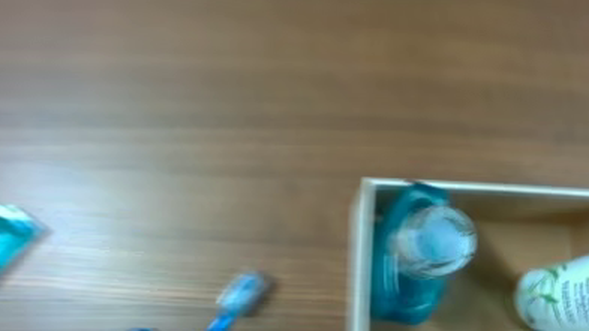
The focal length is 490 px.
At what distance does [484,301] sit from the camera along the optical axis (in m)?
0.359

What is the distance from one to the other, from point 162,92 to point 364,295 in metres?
0.249

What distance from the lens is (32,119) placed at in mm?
419

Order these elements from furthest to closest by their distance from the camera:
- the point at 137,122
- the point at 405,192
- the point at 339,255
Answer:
the point at 137,122, the point at 339,255, the point at 405,192

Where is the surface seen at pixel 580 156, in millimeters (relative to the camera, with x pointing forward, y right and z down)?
(391, 247, -9)

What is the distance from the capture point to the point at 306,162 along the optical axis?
1.310 ft

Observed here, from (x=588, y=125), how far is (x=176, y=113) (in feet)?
1.159

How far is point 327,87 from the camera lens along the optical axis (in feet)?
1.369

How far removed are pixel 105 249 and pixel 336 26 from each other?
0.862 feet

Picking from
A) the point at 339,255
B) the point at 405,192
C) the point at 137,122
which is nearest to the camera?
the point at 405,192

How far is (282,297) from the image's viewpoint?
37.0cm

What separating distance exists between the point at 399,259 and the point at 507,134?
23.2 centimetres

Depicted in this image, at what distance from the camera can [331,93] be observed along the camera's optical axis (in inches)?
16.37

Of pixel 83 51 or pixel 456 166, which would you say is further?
pixel 83 51

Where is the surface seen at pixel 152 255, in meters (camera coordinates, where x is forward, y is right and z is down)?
(0.383, -0.106, 0.069)

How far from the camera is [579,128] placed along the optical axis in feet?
1.308

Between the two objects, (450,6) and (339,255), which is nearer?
(339,255)

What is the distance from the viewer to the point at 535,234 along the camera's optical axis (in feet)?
1.221

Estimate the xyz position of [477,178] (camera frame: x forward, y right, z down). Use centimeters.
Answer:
(39.0, 15.3, 1.1)

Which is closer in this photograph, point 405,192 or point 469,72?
point 405,192

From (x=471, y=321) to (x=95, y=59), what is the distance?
372mm

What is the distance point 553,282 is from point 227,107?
0.281 m

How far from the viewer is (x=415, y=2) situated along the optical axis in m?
0.439
